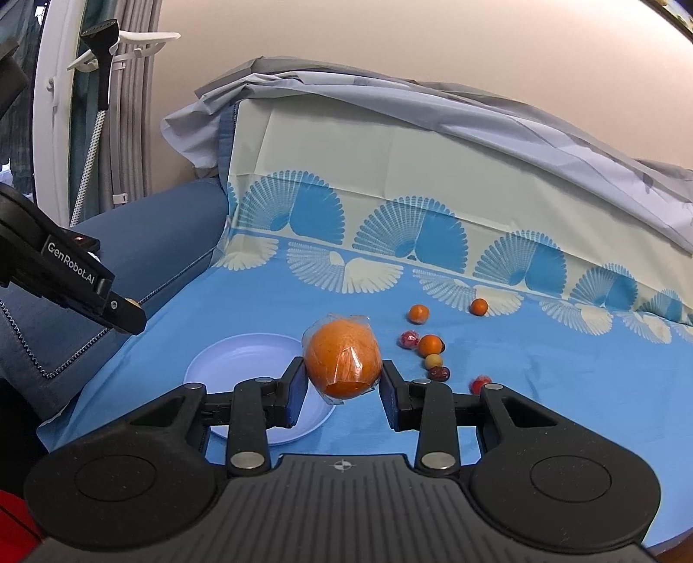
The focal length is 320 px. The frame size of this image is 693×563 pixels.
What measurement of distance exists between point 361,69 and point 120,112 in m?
0.760

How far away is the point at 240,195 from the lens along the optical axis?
74.7 centimetres

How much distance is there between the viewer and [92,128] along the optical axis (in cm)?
61.7

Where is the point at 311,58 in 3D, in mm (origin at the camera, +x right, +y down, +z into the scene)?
(-94, -663, 754)

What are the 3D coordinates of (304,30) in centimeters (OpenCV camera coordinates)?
(-11.6, -75.5, 71.6)

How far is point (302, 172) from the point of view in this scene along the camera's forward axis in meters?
0.725

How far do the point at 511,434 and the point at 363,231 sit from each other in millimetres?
711

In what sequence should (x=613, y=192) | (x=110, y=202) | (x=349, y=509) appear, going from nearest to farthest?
(x=349, y=509) < (x=613, y=192) < (x=110, y=202)

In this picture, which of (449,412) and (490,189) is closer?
(449,412)

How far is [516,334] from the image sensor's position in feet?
1.870

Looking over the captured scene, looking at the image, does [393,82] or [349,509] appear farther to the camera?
[393,82]

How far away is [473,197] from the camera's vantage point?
699 mm

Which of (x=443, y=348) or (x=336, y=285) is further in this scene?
(x=336, y=285)

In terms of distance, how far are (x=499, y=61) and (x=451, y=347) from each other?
79.1 centimetres

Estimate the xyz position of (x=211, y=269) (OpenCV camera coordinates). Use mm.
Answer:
(-292, -47, 672)

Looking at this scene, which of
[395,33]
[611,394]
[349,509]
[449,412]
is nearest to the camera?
[349,509]

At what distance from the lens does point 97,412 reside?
29.6 centimetres

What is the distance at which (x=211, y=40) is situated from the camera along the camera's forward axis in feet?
2.475

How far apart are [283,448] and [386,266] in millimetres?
508

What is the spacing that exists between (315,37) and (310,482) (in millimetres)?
1019

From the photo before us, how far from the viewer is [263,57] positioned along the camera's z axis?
674mm

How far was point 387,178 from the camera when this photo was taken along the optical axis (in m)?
0.712

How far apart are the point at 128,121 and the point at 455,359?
1156 mm
